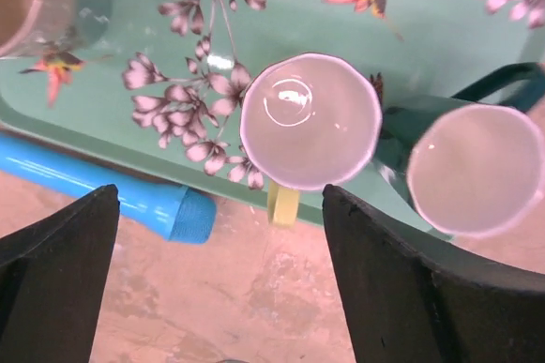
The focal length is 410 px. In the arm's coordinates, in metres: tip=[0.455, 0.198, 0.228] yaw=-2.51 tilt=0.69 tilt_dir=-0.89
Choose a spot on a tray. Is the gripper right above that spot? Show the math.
Tray: at (219, 189)
Where the gripper would land: (230, 143)
Gap right in the picture ≈ -0.009 m
Gap up in the picture ≈ -0.042 m
Picture right, in the arm's axes = (cos(yaw), sin(yaw)) = (cos(-2.51), sin(-2.51)) = (-0.807, -0.590)
Picture up, in the arm's axes = (-sin(yaw), cos(yaw)) = (0.590, -0.807)
Move = gap right × picture right + gap up × picture up = -0.009 × (-0.807, -0.590) + (-0.042) × (0.590, -0.807) = (-0.018, 0.039) m
Target = tip + move = (0.455, 0.198) + (-0.018, 0.039) = (0.437, 0.237) m
Length of the move = √((-0.018)² + 0.039²) = 0.043 m
Lined up (within 0.02 m)? 0.043 ≥ 0.02, so no
